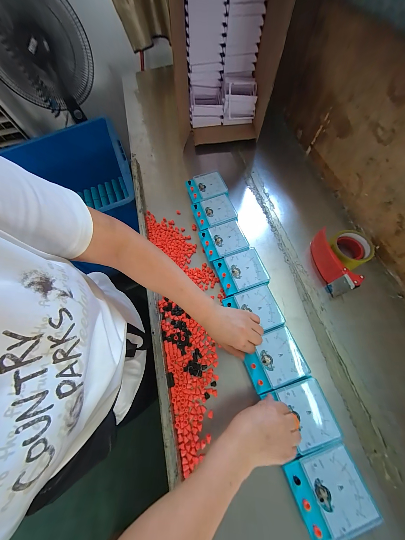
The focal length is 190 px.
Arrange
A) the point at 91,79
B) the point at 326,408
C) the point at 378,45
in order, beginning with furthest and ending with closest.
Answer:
the point at 91,79, the point at 378,45, the point at 326,408

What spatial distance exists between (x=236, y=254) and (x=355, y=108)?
448 mm

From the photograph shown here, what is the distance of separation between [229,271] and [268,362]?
0.716 feet

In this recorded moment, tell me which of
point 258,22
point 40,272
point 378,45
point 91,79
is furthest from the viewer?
point 91,79

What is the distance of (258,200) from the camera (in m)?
0.602

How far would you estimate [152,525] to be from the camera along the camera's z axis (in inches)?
8.51

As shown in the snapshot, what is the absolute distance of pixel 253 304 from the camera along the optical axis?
1.427ft

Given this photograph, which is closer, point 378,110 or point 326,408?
point 326,408

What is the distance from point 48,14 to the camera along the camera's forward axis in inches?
30.06

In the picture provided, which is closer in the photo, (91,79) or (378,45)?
(378,45)

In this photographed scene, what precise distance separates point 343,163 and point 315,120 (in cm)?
17.8

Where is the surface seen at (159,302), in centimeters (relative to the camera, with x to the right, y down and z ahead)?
(-11.2, 8.2, 48.3)

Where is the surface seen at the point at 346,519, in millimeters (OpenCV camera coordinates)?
(224, 387, 291)

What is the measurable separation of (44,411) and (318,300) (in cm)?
52.9

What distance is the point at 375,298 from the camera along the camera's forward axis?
48.4 centimetres

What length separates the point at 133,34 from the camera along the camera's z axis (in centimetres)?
120.1

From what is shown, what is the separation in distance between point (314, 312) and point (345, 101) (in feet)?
1.784

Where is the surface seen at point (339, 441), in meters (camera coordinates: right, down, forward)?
(0.240, 0.300, 0.330)

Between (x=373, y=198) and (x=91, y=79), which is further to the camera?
(x=91, y=79)

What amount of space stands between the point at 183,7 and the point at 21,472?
112.2cm

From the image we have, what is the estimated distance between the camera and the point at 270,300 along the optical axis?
43.6 centimetres

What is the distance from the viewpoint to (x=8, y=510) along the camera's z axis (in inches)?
5.88

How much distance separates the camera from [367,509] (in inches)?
11.58
